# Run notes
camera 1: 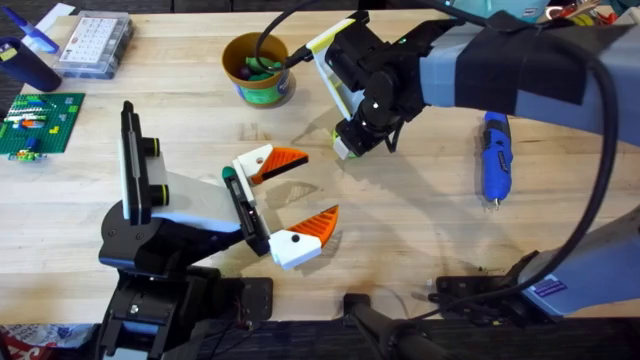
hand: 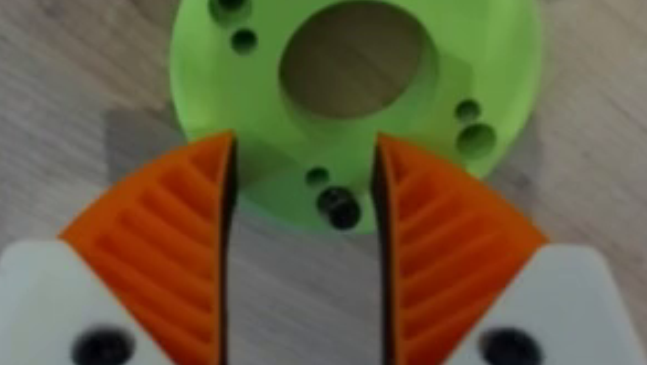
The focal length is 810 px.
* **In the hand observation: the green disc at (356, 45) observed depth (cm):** 21
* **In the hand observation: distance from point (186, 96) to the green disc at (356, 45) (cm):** 5
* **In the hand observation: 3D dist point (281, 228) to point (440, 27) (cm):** 8
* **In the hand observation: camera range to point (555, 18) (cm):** 21
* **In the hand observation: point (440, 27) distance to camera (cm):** 19
